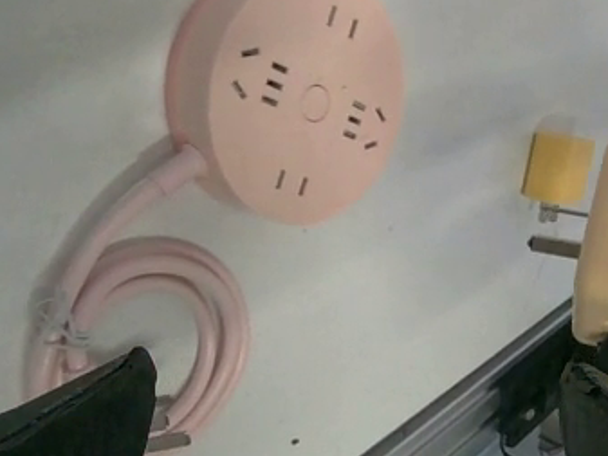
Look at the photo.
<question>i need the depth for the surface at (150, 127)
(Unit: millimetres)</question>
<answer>Close to 275 millimetres.</answer>
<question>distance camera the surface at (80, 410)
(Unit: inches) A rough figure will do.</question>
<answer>The camera is 5 inches from the surface at (80, 410).</answer>
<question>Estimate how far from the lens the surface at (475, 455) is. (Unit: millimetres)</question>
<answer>Roughly 507 millimetres from the viewpoint.</answer>
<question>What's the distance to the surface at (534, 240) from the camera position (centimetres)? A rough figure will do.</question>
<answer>48 centimetres.</answer>
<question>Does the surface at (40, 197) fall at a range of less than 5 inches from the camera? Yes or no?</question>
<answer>No.</answer>
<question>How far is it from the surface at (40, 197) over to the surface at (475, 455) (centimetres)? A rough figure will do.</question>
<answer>It's about 38 centimetres.</answer>
